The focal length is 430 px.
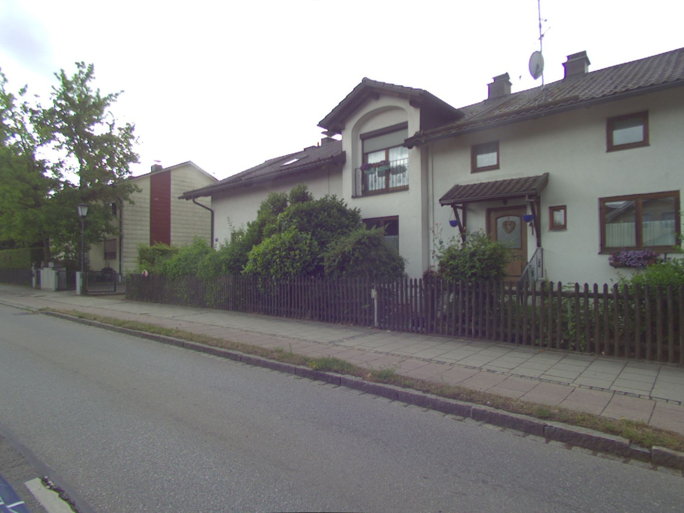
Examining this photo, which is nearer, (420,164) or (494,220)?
(494,220)

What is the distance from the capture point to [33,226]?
2210 cm

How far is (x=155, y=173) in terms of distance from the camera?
28.5m

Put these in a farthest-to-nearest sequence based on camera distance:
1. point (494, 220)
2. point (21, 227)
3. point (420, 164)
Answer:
point (21, 227) → point (420, 164) → point (494, 220)

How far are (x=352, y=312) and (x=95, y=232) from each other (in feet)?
70.4

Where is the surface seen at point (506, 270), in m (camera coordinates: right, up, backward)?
(2.81, -0.24, -7.47)

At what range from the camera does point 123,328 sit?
30.1 feet

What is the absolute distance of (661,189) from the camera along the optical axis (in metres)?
9.45

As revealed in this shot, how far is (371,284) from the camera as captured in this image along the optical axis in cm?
889

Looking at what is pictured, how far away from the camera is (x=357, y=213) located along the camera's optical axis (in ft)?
43.7

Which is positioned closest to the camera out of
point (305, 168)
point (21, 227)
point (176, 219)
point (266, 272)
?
point (266, 272)

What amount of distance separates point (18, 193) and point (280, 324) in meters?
19.4

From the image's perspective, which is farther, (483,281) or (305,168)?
(305,168)

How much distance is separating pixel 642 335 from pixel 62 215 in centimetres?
2596

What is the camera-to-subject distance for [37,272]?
2371 centimetres

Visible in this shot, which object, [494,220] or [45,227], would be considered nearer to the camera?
[494,220]

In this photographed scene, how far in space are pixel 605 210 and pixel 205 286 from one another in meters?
10.7

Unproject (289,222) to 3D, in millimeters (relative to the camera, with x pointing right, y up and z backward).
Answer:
(-1533, 944, -12242)

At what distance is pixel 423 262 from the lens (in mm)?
12679

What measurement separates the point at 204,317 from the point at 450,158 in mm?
8132

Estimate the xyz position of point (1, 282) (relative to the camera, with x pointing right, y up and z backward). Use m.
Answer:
(-24.57, -1.81, -29.48)

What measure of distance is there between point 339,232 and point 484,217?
3987 millimetres

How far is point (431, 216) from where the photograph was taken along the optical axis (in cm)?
1282
